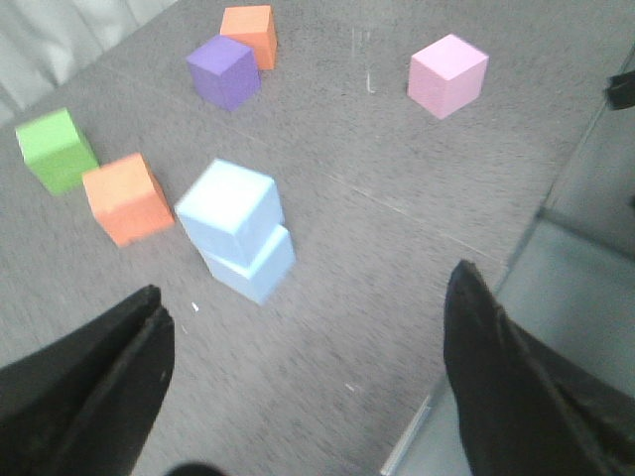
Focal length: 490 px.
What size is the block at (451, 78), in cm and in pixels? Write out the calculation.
Actual span ≈ 9.2 cm
Edges: (417, 53), (476, 97)
Span in the image = sqrt((476 - 417)^2 + (97 - 53)^2) = 74 px
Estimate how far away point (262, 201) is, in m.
0.398
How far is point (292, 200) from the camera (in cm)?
53.5
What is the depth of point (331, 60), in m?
0.670
